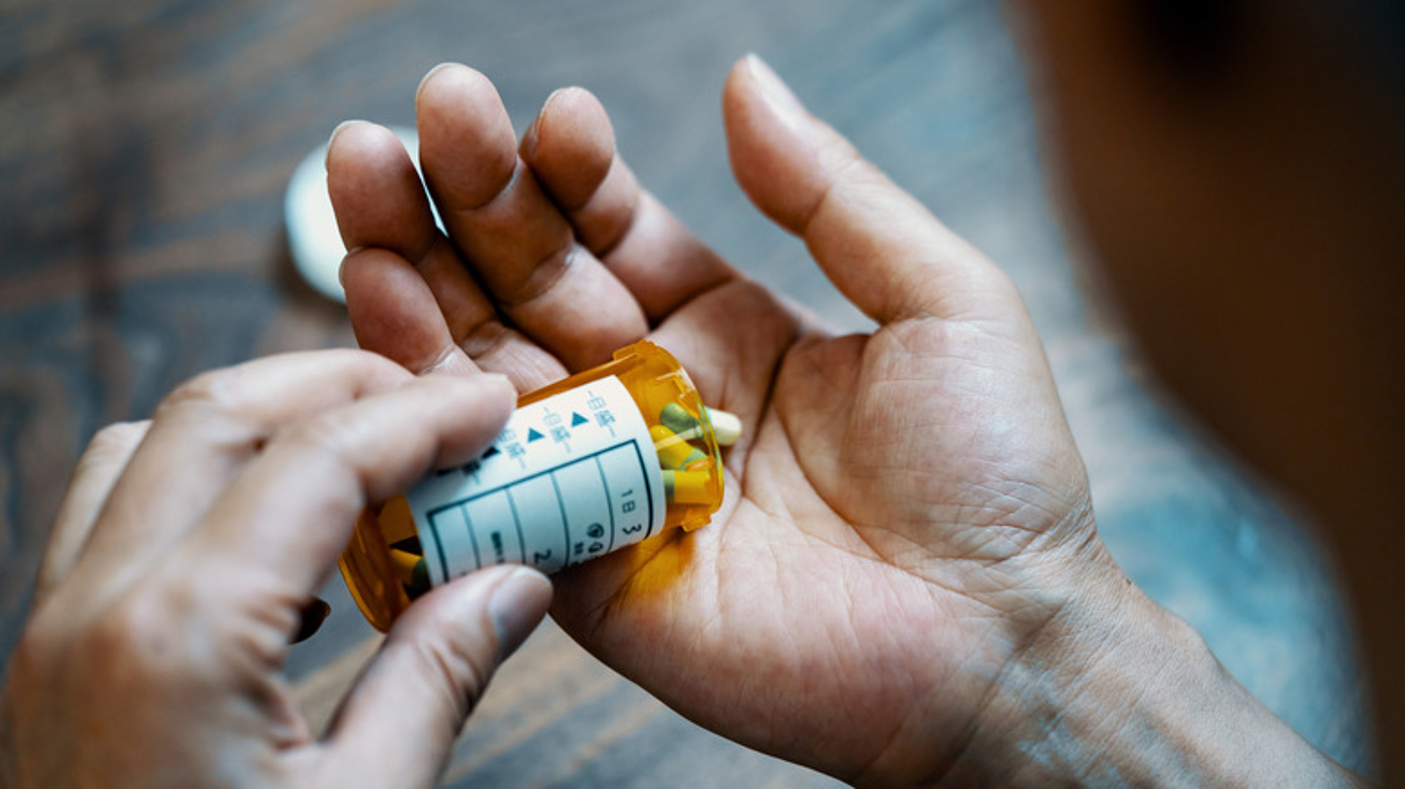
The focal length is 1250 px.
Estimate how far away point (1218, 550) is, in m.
0.276
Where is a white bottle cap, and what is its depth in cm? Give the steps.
Position in the image: (321, 220)
Edges: (303, 278), (391, 126)
Size in the image = √((391 - 303)² + (278 - 126)²) = 176 px
True size ≈ 3.9 cm
Distance from the camera = focal length × true size / size in the image = 1250 × 3.9 / 176 = 27.7 cm
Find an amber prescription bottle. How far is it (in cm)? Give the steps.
Position in the image: (550, 483)
Edges: (348, 580), (726, 415)
Size in the image = √((726 - 348)² + (580 - 415)²) = 412 px
True size ≈ 6.0 cm
Distance from the camera = focal length × true size / size in the image = 1250 × 6.0 / 412 = 18.2 cm
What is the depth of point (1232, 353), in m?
0.308
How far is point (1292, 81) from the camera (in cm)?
32.2
